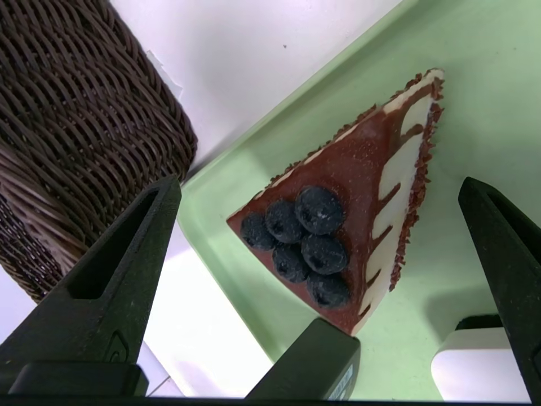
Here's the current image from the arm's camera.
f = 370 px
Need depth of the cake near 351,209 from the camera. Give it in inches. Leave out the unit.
4.2
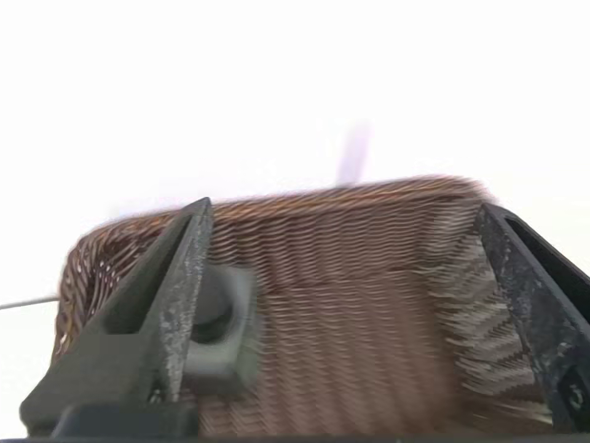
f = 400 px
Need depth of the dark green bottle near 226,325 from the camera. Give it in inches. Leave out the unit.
8.8
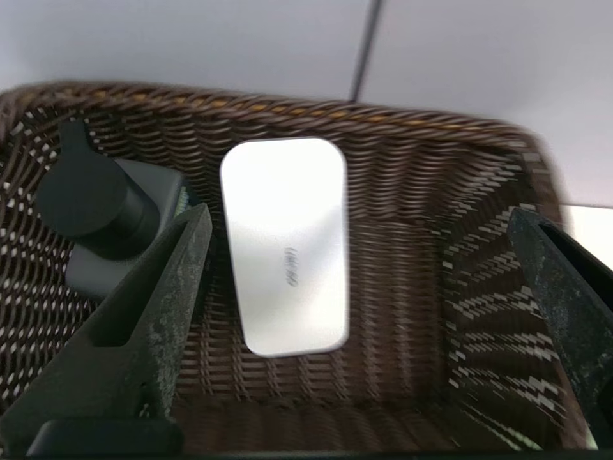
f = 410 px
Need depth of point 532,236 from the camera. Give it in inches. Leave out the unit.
4.2
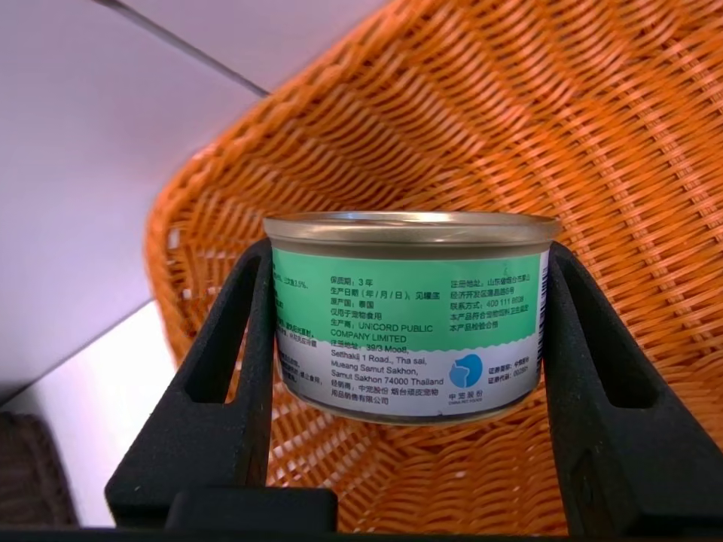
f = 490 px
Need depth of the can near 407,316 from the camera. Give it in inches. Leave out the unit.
3.6
